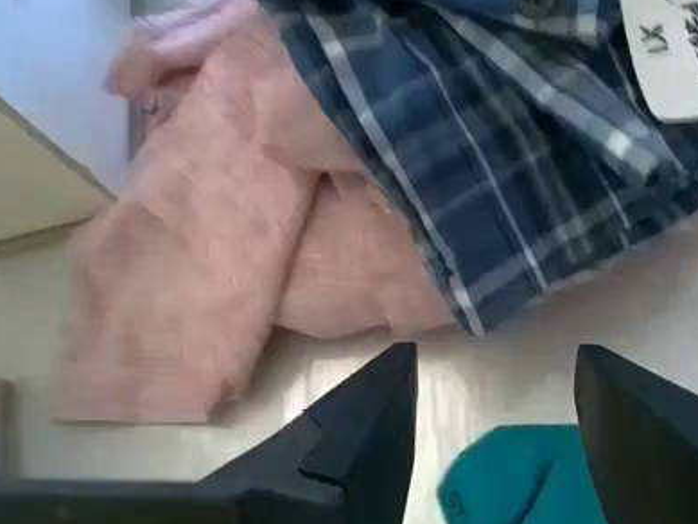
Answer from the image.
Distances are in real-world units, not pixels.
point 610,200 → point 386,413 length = 0.138 m
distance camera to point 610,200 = 0.182 m
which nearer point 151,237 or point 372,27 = Point 372,27
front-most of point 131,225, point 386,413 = Point 386,413
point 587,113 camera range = 0.169 m
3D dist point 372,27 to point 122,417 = 0.200 m
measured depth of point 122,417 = 0.275 m
